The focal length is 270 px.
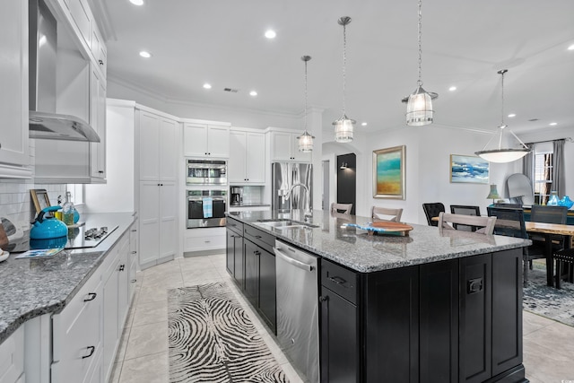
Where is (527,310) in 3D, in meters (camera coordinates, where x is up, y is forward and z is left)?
(-1.23, 2.78, -2.48)

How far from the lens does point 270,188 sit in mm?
5512

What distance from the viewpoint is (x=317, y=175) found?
228 inches

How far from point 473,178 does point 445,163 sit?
3.60 feet

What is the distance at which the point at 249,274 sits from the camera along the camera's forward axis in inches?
109

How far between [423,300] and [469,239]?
69 centimetres

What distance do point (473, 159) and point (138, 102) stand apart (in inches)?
322

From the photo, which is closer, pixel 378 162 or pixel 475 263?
pixel 475 263

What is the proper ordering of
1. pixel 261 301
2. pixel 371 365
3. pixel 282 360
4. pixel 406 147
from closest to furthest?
pixel 371 365, pixel 282 360, pixel 261 301, pixel 406 147

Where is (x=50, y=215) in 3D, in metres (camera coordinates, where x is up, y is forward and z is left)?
(-0.20, 2.26, 1.98)

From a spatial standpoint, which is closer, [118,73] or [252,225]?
[252,225]

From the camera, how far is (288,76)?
4168 mm

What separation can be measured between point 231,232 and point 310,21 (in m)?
2.56

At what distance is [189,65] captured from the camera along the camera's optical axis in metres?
3.80

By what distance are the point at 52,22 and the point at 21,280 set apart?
184 cm

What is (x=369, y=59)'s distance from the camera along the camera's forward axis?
11.7ft

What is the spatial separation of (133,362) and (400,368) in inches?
71.7

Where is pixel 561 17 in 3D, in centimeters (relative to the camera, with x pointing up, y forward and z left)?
(172, 267, -272)

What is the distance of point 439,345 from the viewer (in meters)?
1.41

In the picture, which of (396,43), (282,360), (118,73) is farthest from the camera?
(118,73)

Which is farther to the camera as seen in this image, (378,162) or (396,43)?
(378,162)

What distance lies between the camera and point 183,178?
477 centimetres

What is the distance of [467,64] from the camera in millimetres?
3672
